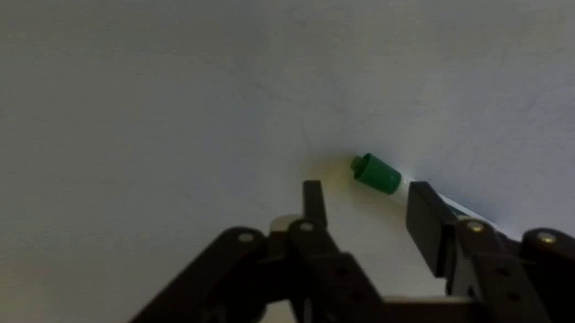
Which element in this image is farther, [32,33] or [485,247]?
[32,33]

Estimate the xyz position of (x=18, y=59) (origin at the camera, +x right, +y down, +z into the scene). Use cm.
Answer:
(-14.8, -5.6, 22.5)

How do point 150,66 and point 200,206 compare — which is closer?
point 150,66

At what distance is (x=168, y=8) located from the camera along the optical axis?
22.0 centimetres

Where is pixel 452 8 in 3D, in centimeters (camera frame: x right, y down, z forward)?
(9.2, -8.6, 22.5)

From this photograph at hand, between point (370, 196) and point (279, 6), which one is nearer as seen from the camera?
point (279, 6)

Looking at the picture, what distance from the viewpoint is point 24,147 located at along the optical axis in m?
0.24

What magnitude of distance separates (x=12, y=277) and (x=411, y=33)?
287 millimetres

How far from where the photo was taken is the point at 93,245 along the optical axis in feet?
0.85

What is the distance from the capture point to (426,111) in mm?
242

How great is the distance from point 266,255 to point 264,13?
0.496ft

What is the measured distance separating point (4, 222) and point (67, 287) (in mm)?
56

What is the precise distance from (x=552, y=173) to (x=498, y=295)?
208 mm

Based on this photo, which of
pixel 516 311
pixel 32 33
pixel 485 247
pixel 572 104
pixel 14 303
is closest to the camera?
pixel 516 311

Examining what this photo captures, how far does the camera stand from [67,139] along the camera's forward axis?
0.24 m

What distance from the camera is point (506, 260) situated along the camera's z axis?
0.10 m

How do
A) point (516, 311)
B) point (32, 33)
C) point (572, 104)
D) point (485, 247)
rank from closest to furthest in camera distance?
point (516, 311)
point (485, 247)
point (32, 33)
point (572, 104)

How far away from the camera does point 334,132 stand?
244 mm

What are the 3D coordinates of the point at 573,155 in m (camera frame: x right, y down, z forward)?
(0.179, -0.004, 0.253)

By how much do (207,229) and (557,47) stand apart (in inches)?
9.32

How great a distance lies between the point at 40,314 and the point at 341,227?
0.672ft

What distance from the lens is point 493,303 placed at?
0.09 meters

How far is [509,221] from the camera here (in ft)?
0.87
